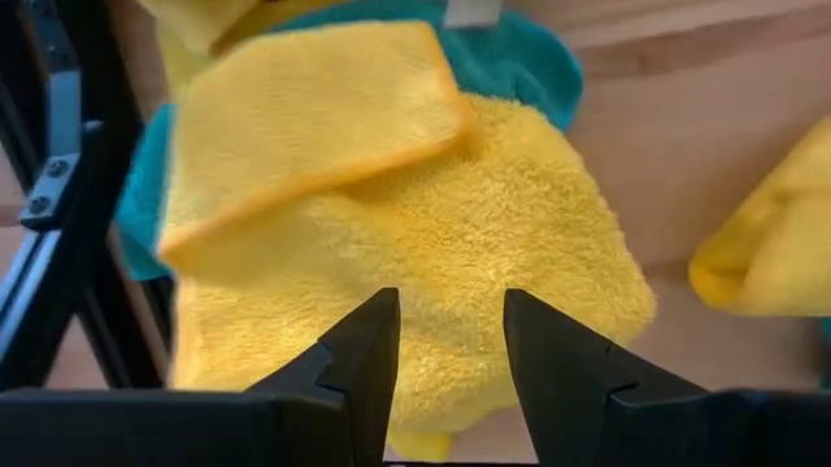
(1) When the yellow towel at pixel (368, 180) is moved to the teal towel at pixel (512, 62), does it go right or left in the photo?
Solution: Right
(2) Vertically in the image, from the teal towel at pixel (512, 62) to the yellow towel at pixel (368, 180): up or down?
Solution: Down
